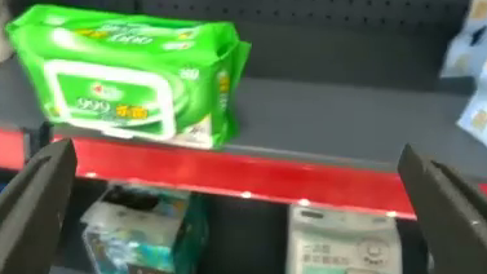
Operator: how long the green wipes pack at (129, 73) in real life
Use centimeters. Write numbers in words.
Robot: Twenty-one centimetres
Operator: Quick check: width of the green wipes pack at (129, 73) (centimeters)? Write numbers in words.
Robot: Twelve centimetres
